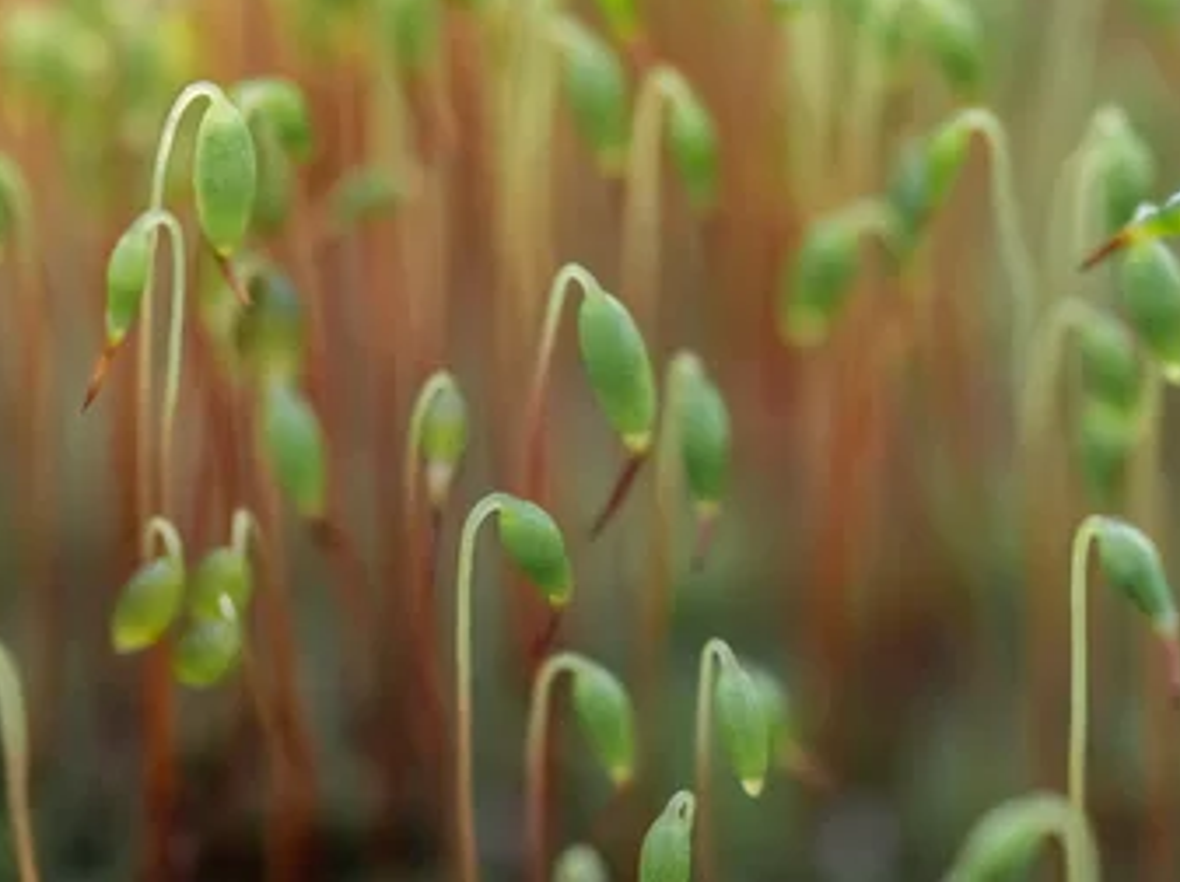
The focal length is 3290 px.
Operator: Estimate the distance between the camera and the pale green stem at <176, 295>. Reply in plain English.
Robot: Around 10.2 cm.
Operator: distance from camera to the curved stem at <169, 362>? Reply in plain English.
Robot: Somewhere near 10.6 cm.
Operator: Say the depth of the green sprout at <1139, 593>. Reply in plain English.
Robot: 10.0 cm or so.
